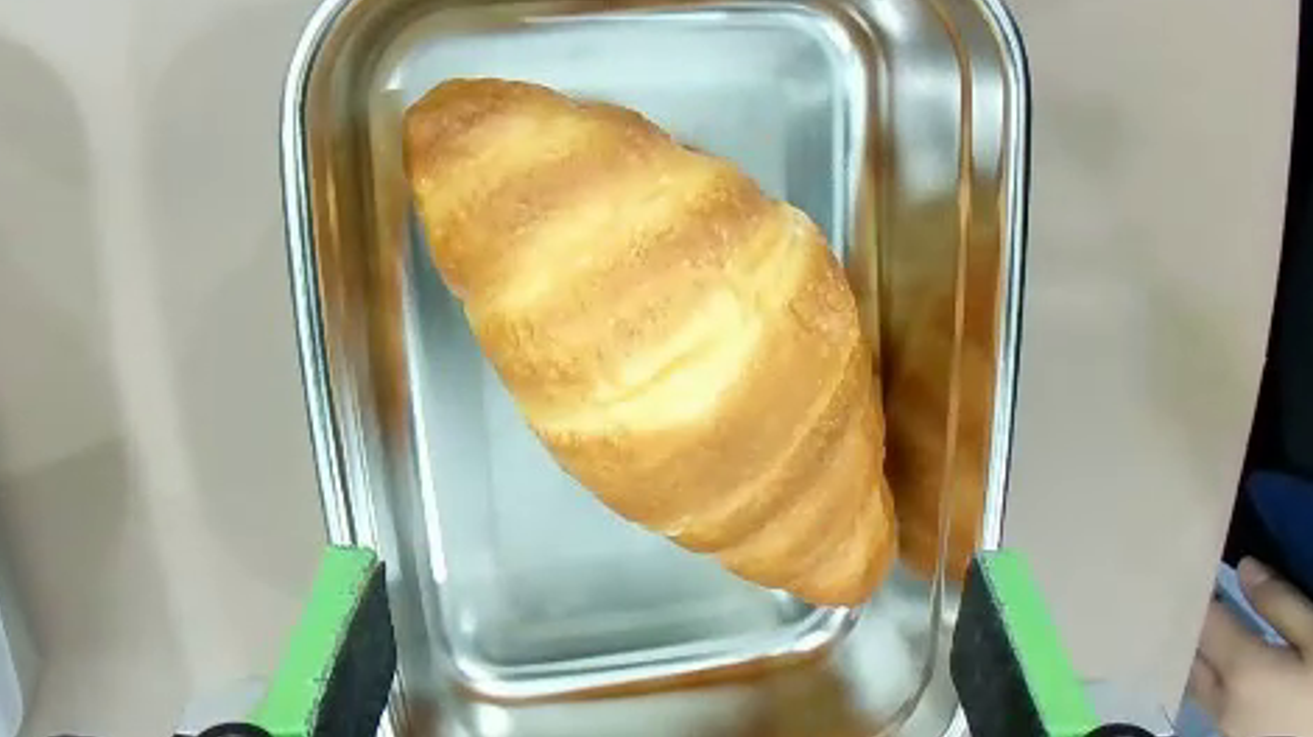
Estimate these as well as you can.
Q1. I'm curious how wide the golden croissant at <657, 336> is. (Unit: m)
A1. 0.065 m.

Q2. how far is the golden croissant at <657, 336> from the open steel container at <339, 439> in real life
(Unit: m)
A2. 0.058 m.

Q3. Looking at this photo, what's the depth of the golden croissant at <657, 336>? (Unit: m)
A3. 0.177 m.

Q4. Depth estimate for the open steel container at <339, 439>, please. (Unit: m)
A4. 0.165 m.

